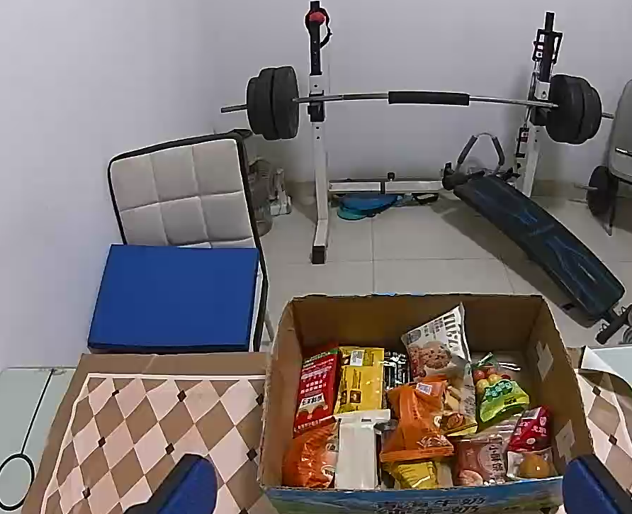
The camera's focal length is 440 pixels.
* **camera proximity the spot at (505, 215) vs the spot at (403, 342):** The spot at (403, 342)
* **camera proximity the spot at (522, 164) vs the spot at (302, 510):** The spot at (302, 510)
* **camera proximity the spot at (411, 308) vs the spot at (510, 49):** The spot at (411, 308)
